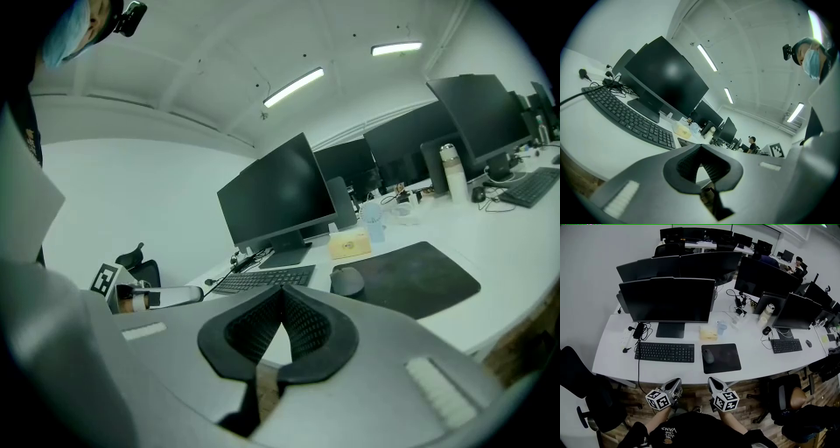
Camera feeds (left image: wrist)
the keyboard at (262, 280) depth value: 15.5 in
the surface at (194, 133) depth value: 73.0 in
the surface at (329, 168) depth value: 28.8 in
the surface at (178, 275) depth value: 49.1 in
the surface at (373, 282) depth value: 8.3 in
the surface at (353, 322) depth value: 2.0 in
